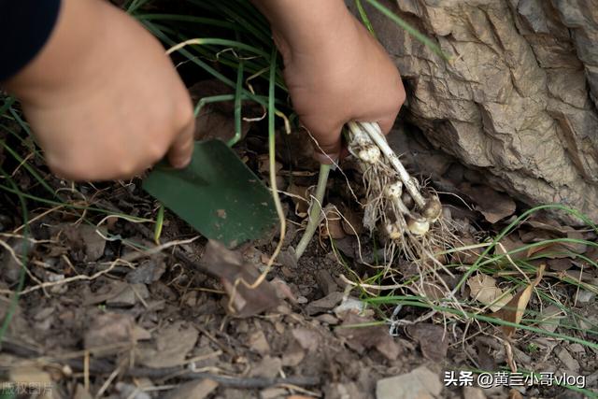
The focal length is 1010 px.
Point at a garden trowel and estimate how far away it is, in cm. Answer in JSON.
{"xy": [215, 194], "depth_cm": 71.5}
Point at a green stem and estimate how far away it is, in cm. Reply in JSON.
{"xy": [314, 211], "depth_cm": 78.7}
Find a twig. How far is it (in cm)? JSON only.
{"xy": [225, 378], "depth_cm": 64.0}
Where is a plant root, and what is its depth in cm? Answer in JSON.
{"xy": [399, 202], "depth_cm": 75.2}
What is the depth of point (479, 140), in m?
0.813
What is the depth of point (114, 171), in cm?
62.7
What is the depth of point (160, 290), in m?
0.701
